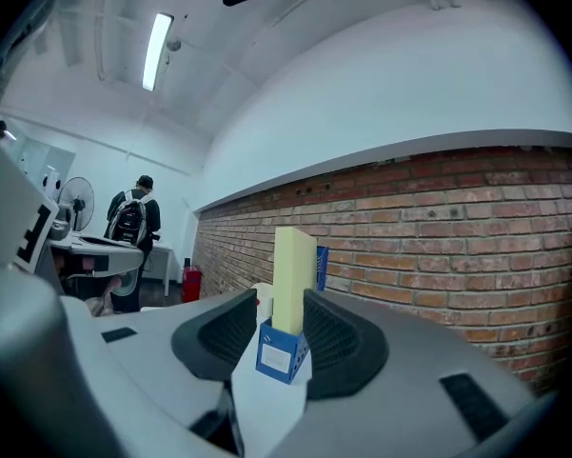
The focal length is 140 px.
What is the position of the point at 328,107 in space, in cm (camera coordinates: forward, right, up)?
(59.4, 22.6, 62.6)

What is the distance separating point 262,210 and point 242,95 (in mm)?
1990

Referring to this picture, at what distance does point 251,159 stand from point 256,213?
1.417 ft

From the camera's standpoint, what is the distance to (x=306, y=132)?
0.67 meters

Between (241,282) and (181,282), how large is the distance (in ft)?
6.76

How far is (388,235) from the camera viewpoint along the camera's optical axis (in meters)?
0.48

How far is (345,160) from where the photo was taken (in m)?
0.55

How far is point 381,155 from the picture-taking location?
467mm

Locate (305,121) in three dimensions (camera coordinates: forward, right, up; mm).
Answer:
(695, 116, 605)

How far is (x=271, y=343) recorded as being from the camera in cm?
24.2

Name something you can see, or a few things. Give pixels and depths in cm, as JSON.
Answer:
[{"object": "folder", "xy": [291, 277], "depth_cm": 25.7}]

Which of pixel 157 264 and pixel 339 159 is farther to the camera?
pixel 157 264

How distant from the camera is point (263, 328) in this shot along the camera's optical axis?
10.01 inches

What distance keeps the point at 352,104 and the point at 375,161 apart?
0.977 feet

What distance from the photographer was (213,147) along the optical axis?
2.31 metres

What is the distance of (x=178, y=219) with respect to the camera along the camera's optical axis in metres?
2.27

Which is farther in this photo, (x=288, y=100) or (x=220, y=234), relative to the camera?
(x=220, y=234)

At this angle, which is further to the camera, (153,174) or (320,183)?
(153,174)
